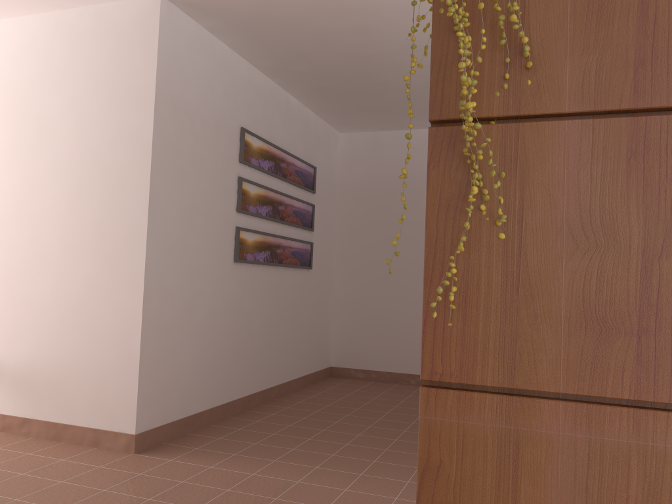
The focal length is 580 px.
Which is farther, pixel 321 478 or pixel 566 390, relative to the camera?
pixel 321 478

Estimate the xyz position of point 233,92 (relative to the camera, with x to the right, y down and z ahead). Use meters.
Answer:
(-0.70, -1.09, 3.97)

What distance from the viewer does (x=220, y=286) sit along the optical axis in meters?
3.87

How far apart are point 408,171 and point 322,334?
1.81 m

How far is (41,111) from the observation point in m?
3.46

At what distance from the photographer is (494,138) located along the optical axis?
87cm

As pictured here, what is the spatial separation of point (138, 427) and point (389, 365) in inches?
120

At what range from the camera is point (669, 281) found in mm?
780

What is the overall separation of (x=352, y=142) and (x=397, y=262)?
132 centimetres

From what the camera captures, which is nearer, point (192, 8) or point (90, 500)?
point (90, 500)

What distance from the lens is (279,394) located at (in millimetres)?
4756

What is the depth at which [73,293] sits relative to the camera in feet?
10.8

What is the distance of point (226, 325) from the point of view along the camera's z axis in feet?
13.0

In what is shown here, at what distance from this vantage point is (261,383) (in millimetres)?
4465

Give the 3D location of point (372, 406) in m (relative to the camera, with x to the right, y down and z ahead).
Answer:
(0.28, 1.20, 4.52)

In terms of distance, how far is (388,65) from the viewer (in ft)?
13.5

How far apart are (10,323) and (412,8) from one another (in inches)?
116

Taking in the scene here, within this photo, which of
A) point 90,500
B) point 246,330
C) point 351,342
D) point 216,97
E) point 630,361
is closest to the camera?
point 630,361

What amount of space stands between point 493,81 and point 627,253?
12.4 inches

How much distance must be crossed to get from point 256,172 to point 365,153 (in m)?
1.88

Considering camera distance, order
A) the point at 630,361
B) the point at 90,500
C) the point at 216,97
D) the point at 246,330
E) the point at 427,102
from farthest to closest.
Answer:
1. the point at 427,102
2. the point at 246,330
3. the point at 216,97
4. the point at 90,500
5. the point at 630,361

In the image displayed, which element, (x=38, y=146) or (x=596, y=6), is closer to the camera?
(x=596, y=6)

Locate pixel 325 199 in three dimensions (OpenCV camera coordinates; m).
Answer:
(-0.10, -0.51, 5.68)
